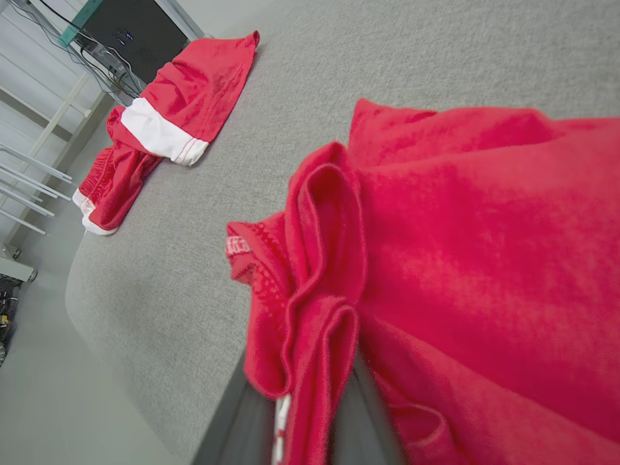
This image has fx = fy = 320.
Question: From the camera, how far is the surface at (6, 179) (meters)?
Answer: 2.06

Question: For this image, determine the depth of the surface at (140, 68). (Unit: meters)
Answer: 1.60

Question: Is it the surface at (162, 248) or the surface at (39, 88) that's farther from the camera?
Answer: surface at (39, 88)

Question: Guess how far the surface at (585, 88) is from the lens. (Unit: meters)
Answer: 0.11

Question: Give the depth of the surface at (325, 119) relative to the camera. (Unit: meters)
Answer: 0.19

